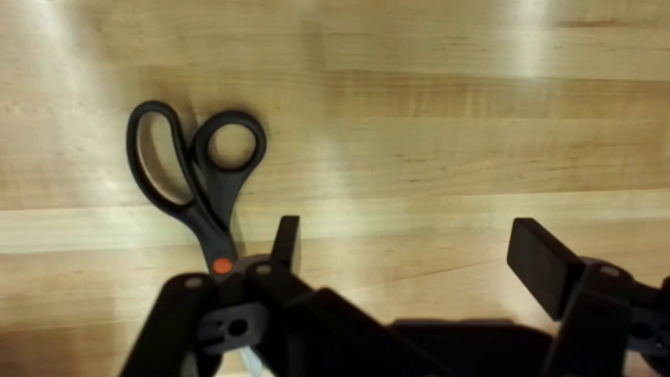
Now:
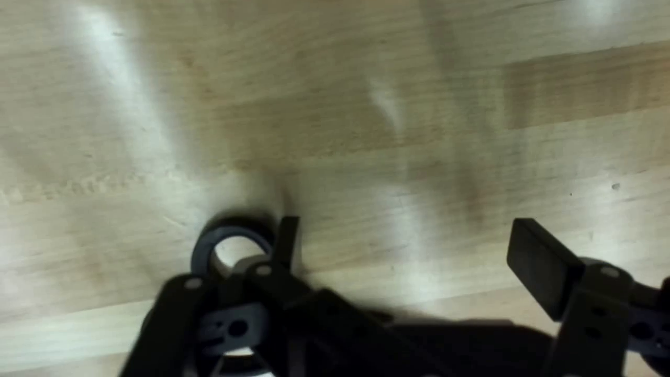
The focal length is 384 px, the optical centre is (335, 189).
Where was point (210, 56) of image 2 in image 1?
[115, 27]
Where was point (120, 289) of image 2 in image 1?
[19, 196]
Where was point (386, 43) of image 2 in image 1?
[244, 41]
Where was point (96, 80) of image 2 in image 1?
[24, 28]
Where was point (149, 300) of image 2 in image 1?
[43, 210]
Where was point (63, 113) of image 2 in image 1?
out of view
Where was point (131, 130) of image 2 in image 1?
[47, 70]
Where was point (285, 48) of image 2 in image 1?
[171, 31]
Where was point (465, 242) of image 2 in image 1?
[300, 196]
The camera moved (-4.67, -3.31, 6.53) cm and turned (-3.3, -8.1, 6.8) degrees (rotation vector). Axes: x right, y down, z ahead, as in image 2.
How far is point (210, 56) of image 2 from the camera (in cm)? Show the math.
Same point in image 1: (115, 27)
Lens distortion: small
Without the rotation = (115, 27) rotated by (3.3, 8.1, -6.8) degrees = (160, 36)
Parallax in x = 160 − 210 = -50 px
Pixels from centre = 160 − 335 = -175 px
Depth = (focal length × move right − pixels from centre × move ahead) ÷ parallax = (384 × (-4.67) − (-175) × 6.53) ÷ (-50) = (-1793.28 − (-1142.75)) ÷ (-50) = -650.53 ÷ (-50) = 13.0 cm
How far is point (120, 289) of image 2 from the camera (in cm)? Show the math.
Same point in image 1: (19, 196)
Lens distortion: small
Without the rotation = (19, 196) rotated by (3.3, 8.1, -6.8) degrees = (103, 205)
Parallax in y = 205 − 289 = -84 px
Pixels from centre = 205 − 189 = 16 px
Depth = (focal length × move down − pixels from centre × move ahead) ÷ parallax = (384 × (-3.31) − 16 × 6.53) ÷ (-84) = (-1271.04 − 104.48) ÷ (-84) = -1375.52 ÷ (-84) = 16.4 cm
